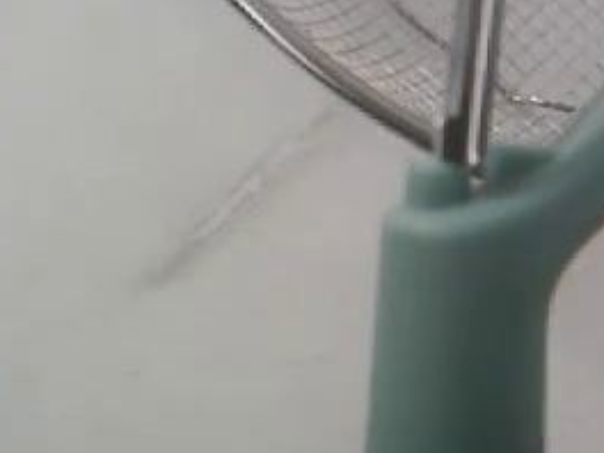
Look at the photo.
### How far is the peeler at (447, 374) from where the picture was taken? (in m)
~0.106 m

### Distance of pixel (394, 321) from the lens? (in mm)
~110 mm

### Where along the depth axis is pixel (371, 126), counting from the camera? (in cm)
~35.8 cm

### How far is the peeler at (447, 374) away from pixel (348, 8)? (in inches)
~10.7 in

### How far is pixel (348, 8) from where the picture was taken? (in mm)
~365 mm

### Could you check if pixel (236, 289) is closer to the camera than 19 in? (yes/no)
yes

